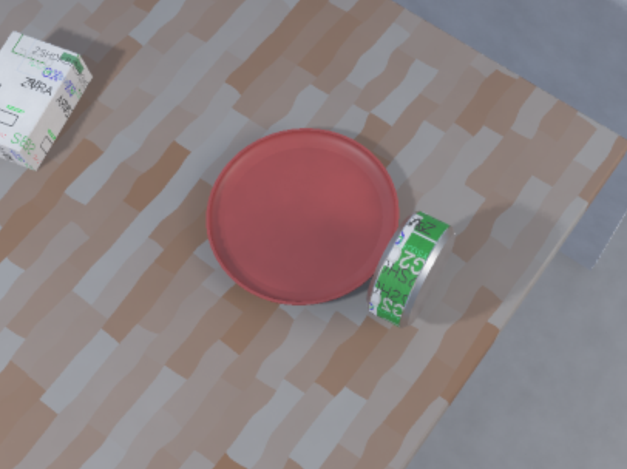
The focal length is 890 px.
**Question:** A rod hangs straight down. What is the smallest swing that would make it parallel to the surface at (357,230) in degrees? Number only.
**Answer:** 90

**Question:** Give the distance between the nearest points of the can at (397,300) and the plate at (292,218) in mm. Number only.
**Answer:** 9

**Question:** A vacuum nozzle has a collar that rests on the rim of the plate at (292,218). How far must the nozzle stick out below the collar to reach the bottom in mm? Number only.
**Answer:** 9

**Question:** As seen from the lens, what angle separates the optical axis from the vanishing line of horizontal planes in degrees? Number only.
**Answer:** 67

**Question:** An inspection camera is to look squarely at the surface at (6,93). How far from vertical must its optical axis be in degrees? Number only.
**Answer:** 0

